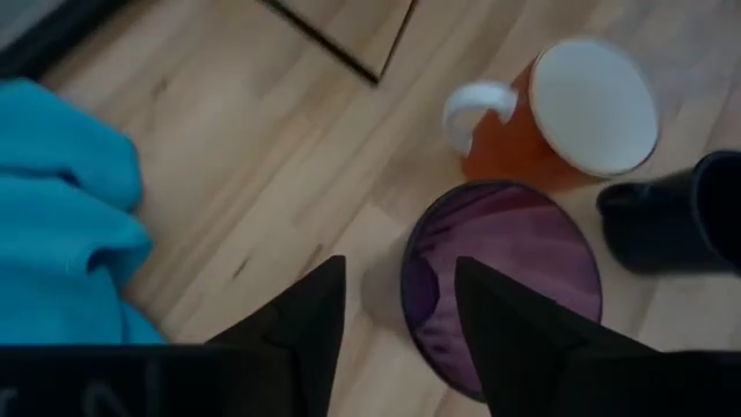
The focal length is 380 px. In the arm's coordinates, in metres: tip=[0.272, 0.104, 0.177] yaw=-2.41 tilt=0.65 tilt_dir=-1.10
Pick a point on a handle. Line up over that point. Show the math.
Handle: pixel (490, 96)
Spot straight below the gripper: (340, 302)
Error right in the image ~ 0.080 m
Error up in the image ~ 0.123 m
Image right, in the arm's axes = (cos(yaw), sin(yaw)) = (cos(-2.41), sin(-2.41)) = (-0.744, -0.668)
Image up, in the arm's axes = (-sin(yaw), cos(yaw)) = (0.668, -0.744)
Move = error right * image right + error up * image up = 0.080 * (-0.744, -0.668) + 0.123 * (0.668, -0.744) = (0.023, -0.145) m
New position = tip + move = (0.272, 0.104) + (0.023, -0.145) = (0.295, -0.041) m
Distance to move = sqrt(0.023**2 + (-0.145)**2) = 0.147 m
Already lined up (within 0.02 m)? 0.147 >= 0.02, so no
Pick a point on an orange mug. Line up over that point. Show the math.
Orange mug: pixel (564, 133)
Spot straight below the gripper: (340, 302)
Error right in the image ~ 0.119 m
Error up in the image ~ 0.095 m
Image right, in the arm's axes = (cos(yaw), sin(yaw)) = (cos(-2.41), sin(-2.41)) = (-0.744, -0.668)
Image up, in the arm's axes = (-sin(yaw), cos(yaw)) = (0.668, -0.744)
Move = error right * image right + error up * image up = 0.119 * (-0.744, -0.668) + 0.095 * (0.668, -0.744) = (-0.025, -0.150) m
New position = tip + move = (0.272, 0.104) + (-0.025, -0.150) = (0.247, -0.046) m
Distance to move = sqrt((-0.025)**2 + (-0.150)**2) = 0.152 m
Already lined up (within 0.02 m)? 0.152 >= 0.02, so no
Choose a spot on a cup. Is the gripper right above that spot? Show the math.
Cup: pixel (669, 216)
Spot straight below the gripper: (340, 302)
Error right in the image ~ 0.246 m
Error up in the image ~ 0.064 m
Image right, in the arm's axes = (cos(yaw), sin(yaw)) = (cos(-2.41), sin(-2.41)) = (-0.744, -0.668)
Image up, in the arm's axes = (-sin(yaw), cos(yaw)) = (0.668, -0.744)
Move = error right * image right + error up * image up = 0.246 * (-0.744, -0.668) + 0.064 * (0.668, -0.744) = (-0.140, -0.212) m
New position = tip + move = (0.272, 0.104) + (-0.140, -0.212) = (0.132, -0.108) m
Distance to move = sqrt((-0.140)**2 + (-0.212)**2) = 0.254 m
Lined up (within 0.02 m)? 0.254 >= 0.02, so no
